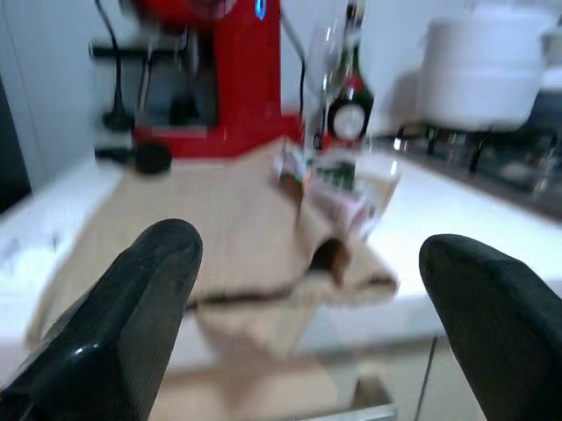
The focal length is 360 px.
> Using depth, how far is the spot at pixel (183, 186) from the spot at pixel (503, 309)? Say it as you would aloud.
thirty-seven centimetres
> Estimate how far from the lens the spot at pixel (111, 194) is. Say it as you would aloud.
thirty-seven centimetres
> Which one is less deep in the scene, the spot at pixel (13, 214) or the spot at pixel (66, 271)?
the spot at pixel (66, 271)
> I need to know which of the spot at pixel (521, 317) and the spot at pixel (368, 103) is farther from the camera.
the spot at pixel (368, 103)
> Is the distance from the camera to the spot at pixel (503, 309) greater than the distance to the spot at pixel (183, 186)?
no
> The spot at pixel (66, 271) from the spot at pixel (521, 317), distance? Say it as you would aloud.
twenty-three centimetres
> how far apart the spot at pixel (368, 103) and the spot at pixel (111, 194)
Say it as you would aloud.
forty-eight centimetres
